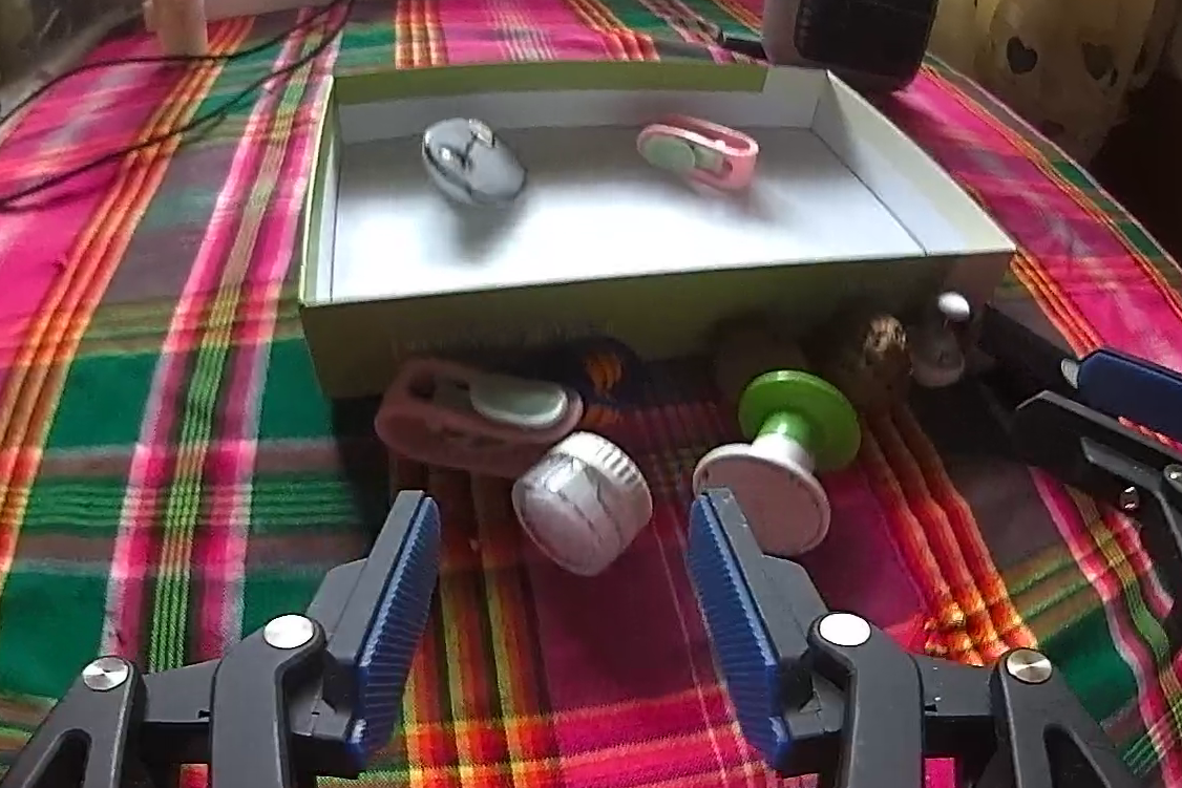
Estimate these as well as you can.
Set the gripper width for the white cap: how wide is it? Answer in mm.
28 millimeters
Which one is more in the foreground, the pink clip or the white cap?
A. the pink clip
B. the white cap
B. the white cap
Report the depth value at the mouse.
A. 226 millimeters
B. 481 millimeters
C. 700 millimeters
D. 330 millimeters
A. 226 millimeters
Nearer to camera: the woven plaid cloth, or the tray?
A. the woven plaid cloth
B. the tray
A. the woven plaid cloth
